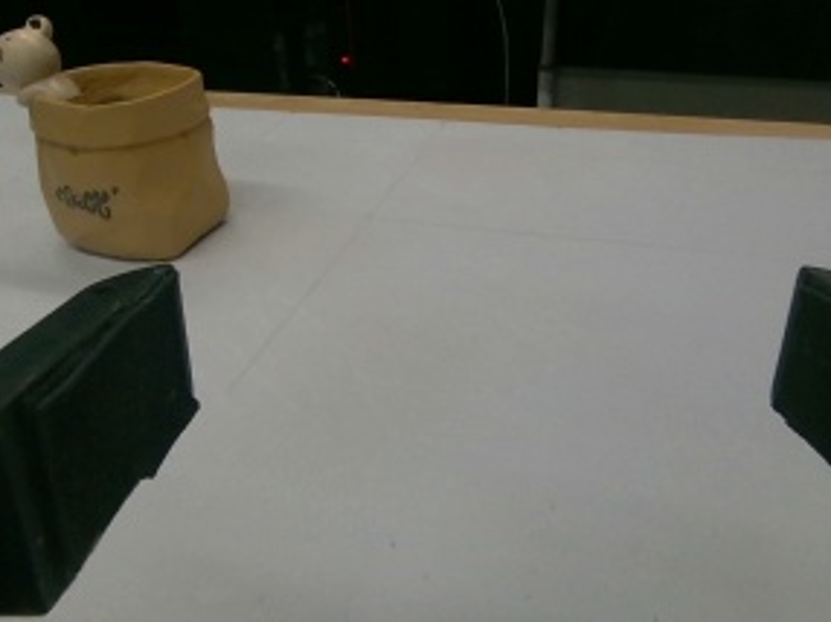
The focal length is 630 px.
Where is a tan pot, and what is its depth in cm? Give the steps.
Position in the image: (132, 178)
Opposite edges: (43, 182), (213, 143)
Size in the image = √((213 − 43)² + (182 − 143)²) = 174 px
Physical size ≈ 7.8 cm
Depth = focal length × physical size / size in the image = 630 × 7.8 / 174 = 28.2 cm
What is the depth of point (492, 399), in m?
0.214
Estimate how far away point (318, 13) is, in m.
1.986
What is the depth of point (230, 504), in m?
0.182
